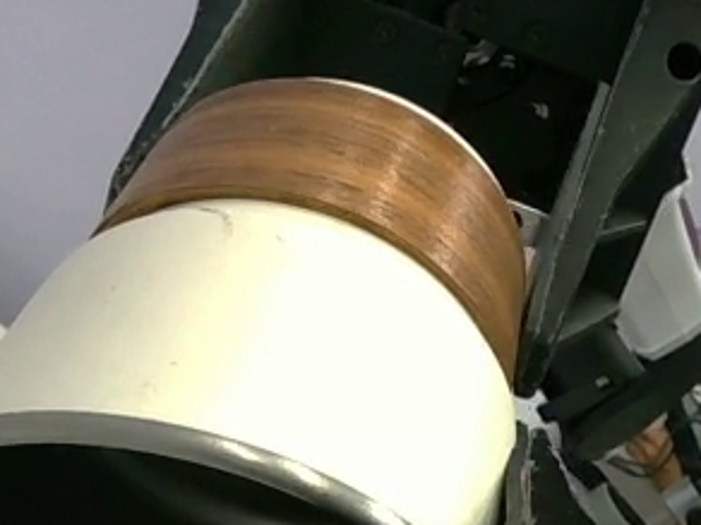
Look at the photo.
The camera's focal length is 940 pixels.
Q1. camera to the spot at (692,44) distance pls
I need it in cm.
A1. 17.9 centimeters.

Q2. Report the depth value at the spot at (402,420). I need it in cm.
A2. 10.9 centimeters.

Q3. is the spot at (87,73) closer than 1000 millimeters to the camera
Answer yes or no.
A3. Yes.

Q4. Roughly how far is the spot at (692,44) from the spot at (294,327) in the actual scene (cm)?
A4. 11.2 centimeters.

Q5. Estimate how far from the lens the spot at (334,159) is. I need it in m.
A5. 0.135 meters.

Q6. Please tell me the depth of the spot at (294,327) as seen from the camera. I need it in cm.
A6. 11.1 centimeters.

